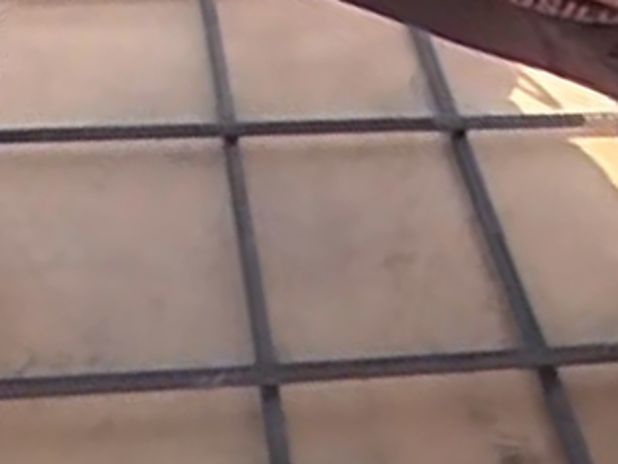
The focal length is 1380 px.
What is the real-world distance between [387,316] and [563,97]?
9.13 inches

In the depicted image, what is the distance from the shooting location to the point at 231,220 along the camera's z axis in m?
0.793

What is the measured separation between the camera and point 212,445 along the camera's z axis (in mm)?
660

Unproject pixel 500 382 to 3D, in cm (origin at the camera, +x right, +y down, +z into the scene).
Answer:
(9.7, 7.6, 69.6)

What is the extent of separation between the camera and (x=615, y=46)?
0.493 meters

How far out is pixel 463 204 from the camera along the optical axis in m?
0.816

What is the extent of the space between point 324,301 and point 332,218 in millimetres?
67

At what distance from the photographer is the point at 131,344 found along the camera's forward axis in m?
0.715

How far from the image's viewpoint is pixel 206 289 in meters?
0.754

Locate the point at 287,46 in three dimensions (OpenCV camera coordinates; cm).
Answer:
(-1.4, -12.5, 92.9)

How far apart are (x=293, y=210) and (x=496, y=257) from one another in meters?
0.118

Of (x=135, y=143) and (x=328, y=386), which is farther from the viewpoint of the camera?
(x=135, y=143)

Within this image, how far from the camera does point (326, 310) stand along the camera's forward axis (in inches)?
28.85

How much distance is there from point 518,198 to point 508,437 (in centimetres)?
17.7

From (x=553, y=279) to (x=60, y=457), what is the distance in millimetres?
284

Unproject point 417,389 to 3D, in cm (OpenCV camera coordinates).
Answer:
(5.5, 8.0, 69.4)

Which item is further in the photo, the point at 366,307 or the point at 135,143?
the point at 135,143

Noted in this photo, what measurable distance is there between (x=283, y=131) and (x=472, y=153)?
0.381ft

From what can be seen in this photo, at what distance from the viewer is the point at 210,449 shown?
0.658 meters

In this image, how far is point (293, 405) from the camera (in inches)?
26.58
